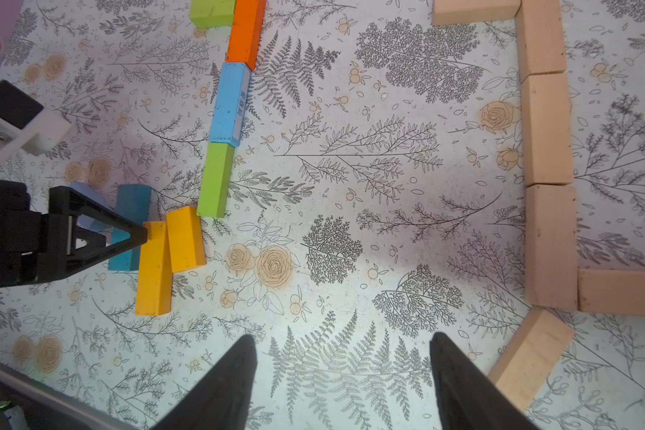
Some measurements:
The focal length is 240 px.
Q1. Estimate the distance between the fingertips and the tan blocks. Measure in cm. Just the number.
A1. 23.3

